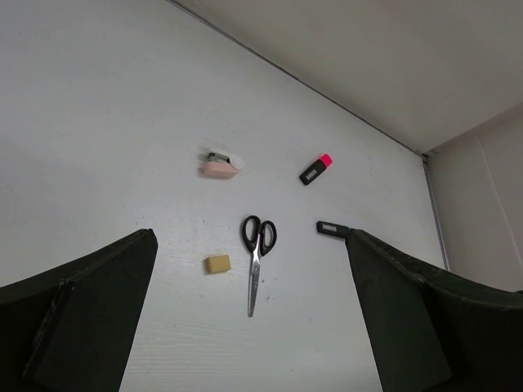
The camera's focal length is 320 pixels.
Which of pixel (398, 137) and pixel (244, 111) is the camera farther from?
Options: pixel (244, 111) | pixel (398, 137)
pixel (398, 137)
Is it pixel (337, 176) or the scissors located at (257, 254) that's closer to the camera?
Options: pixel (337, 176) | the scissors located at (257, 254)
the scissors located at (257, 254)
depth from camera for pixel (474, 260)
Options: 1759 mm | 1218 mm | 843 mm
843 mm
